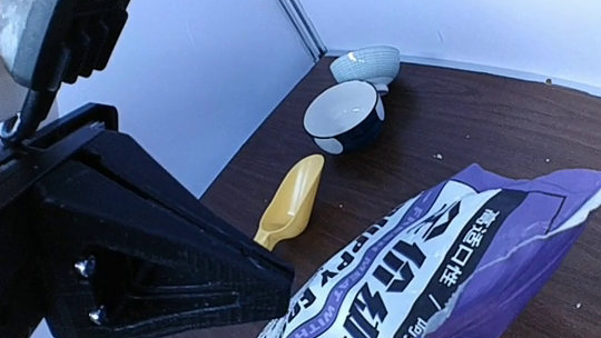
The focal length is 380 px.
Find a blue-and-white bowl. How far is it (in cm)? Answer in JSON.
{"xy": [344, 118], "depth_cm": 49.1}
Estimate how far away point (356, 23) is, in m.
0.654
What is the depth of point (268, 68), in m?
0.721
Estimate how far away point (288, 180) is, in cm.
48.7
